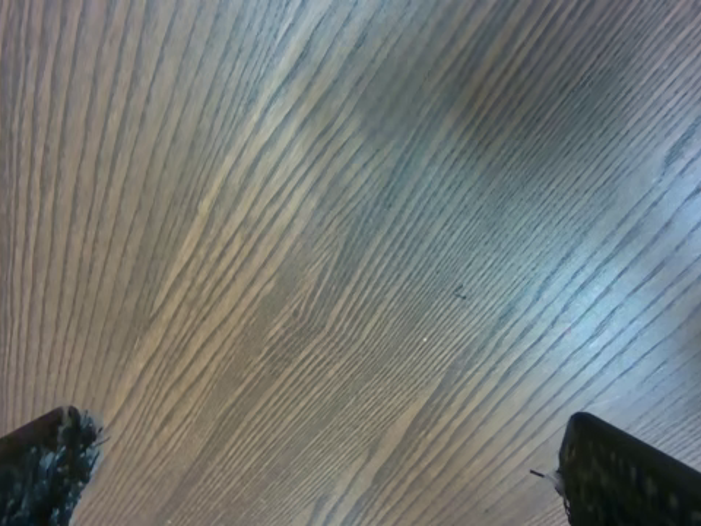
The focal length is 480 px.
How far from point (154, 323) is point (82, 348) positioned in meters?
0.07

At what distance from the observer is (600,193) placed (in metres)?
0.22

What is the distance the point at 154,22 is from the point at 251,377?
0.21 metres

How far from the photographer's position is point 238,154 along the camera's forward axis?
0.23 metres

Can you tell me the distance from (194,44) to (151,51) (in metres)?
0.02

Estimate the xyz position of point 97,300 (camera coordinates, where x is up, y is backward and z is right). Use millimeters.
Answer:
(-24, -293, -160)

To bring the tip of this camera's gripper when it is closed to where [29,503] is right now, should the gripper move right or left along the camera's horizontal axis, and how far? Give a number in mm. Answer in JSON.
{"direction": "left", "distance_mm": 47}

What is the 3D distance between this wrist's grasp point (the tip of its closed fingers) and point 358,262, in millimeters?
162

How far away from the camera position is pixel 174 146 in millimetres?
239

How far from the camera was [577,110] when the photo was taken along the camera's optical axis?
8.03 inches

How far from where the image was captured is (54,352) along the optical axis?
321mm

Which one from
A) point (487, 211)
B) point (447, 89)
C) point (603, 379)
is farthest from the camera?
point (603, 379)

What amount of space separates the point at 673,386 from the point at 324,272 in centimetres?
19.7

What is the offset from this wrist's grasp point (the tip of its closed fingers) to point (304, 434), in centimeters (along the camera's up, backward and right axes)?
(-8.1, -22.3, -2.7)

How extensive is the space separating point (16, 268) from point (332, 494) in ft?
0.86

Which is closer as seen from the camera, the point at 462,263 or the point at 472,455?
the point at 462,263

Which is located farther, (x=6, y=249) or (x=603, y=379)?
(x=6, y=249)

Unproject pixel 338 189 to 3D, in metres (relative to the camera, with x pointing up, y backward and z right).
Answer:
(0.037, -0.236, -0.006)

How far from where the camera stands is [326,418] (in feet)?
1.01

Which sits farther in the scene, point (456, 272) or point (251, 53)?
point (456, 272)

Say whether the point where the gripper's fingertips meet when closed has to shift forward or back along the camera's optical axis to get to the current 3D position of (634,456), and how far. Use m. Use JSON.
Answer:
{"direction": "back", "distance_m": 0.019}

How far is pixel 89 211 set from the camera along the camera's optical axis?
0.26 meters

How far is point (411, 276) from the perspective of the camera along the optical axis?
0.25m

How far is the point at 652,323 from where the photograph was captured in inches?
9.58

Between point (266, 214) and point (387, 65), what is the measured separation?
9.5cm

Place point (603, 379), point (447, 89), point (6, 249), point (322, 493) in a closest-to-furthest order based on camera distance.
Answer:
point (447, 89)
point (603, 379)
point (6, 249)
point (322, 493)

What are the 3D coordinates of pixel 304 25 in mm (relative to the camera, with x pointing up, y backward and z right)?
(103, -204, -20)
